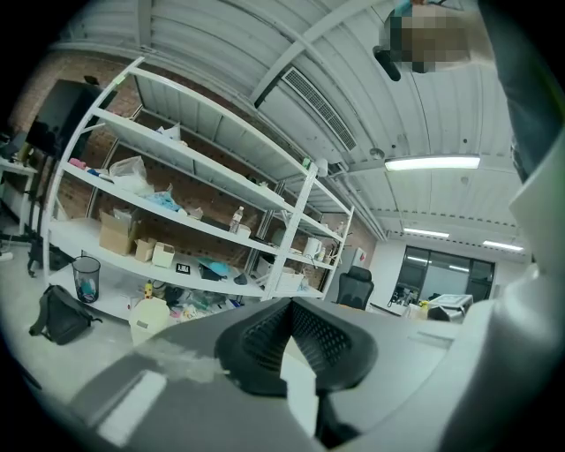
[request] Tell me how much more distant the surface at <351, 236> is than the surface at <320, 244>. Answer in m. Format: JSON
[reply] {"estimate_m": 1.58}
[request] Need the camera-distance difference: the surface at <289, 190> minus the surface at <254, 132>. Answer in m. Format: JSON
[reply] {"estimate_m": 0.99}
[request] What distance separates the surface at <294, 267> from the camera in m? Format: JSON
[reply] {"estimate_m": 2.14}
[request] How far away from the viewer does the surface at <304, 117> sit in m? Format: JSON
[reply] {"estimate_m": 1.29}
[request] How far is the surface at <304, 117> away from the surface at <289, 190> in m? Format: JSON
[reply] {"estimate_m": 0.97}
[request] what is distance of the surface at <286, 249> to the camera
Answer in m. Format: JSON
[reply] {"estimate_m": 1.22}
